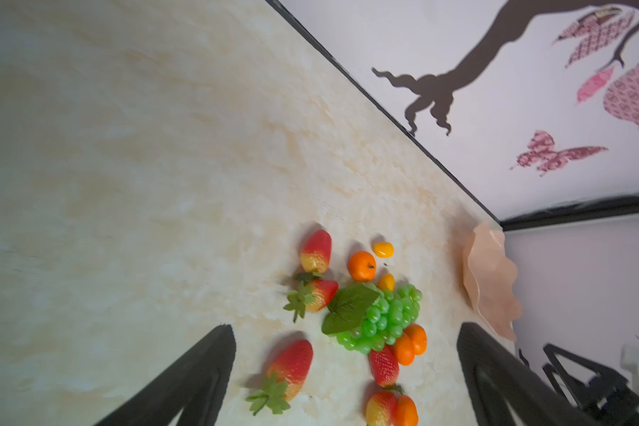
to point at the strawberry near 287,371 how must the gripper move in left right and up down Left: 0.055 m, down: 0.160 m.
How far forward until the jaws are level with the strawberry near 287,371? Approx. 0.080 m.
